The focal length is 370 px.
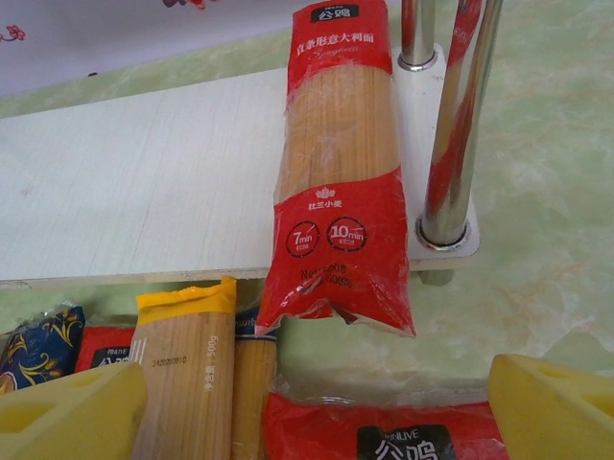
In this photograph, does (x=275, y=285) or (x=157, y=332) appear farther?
(x=157, y=332)

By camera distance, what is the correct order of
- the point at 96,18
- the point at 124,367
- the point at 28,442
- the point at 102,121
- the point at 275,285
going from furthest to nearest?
the point at 96,18 → the point at 102,121 → the point at 275,285 → the point at 124,367 → the point at 28,442

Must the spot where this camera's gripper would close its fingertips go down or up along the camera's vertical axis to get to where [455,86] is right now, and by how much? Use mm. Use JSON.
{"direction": "up", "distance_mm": 90}

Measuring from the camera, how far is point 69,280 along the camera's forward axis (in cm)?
27.7

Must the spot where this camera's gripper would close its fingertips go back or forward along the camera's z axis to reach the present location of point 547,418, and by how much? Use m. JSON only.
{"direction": "back", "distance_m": 0.021}

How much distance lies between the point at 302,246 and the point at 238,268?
0.07 m

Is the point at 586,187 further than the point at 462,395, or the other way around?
the point at 586,187

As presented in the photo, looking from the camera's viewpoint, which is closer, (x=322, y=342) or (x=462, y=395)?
(x=462, y=395)

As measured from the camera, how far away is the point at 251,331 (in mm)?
253

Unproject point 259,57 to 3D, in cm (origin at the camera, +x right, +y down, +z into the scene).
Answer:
(-6.2, -21.5, 46.2)

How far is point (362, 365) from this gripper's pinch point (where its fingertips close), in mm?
176

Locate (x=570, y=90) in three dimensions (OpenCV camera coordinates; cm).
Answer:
(23.2, -12.5, 32.8)

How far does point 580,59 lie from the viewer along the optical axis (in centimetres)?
34.3

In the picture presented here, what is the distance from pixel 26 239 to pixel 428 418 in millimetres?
329

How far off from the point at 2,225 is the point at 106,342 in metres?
0.15

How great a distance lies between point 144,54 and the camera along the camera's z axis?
20.11 inches

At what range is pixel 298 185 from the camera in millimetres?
222

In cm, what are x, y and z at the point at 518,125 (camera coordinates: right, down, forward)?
(18.3, -9.2, 32.4)

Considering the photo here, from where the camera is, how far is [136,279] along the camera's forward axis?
0.875 feet

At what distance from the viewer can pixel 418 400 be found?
0.23 metres

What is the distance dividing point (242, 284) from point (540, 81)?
0.32 m

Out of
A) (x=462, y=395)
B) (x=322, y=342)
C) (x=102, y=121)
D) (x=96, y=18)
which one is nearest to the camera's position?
(x=462, y=395)

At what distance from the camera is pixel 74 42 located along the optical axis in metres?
0.50

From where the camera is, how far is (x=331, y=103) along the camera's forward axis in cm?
25.1

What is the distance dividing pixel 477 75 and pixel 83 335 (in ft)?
1.06

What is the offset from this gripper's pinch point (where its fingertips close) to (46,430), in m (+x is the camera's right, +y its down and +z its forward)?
(-0.046, -0.003, -0.031)

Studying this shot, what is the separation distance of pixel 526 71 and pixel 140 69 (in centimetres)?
47.5
